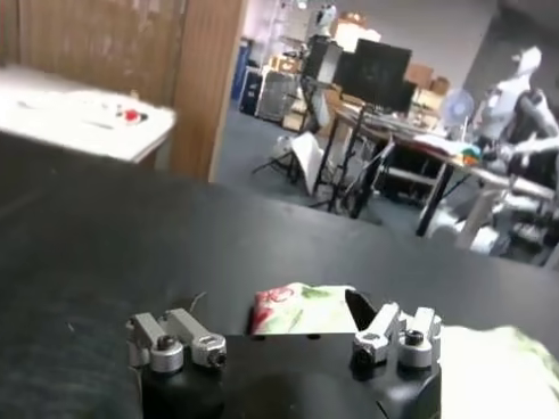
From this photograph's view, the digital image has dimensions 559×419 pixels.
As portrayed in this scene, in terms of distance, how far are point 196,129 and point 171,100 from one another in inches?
13.21

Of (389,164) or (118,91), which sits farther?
(389,164)

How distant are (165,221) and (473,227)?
1.715 metres

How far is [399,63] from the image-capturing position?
212.1 cm

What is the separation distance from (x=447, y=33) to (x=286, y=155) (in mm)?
4832

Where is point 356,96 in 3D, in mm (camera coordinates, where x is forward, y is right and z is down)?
(2244, 457, -672)

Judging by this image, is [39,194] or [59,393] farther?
[39,194]

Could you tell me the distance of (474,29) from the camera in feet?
21.628

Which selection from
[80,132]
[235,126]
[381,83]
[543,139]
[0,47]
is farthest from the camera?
[235,126]

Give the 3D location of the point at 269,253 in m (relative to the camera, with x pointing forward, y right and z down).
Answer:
(0.455, -0.013, 0.053)

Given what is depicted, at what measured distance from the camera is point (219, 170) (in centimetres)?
329.3

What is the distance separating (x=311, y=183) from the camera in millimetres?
3347

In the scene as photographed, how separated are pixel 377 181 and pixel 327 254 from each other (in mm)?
3791

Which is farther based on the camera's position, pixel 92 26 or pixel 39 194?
pixel 92 26

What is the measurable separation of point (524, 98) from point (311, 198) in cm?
166.5

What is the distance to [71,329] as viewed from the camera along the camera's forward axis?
263mm

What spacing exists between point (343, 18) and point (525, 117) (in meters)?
4.892

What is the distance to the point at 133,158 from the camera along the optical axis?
707 mm

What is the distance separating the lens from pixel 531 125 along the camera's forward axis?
8.509ft

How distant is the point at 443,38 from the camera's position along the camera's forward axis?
21.738ft

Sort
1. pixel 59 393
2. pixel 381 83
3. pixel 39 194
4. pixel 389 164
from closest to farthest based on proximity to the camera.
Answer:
pixel 59 393 → pixel 39 194 → pixel 381 83 → pixel 389 164

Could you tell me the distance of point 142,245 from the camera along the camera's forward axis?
1.281 feet

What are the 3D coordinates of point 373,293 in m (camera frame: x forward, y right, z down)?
(0.442, 0.110, 0.098)
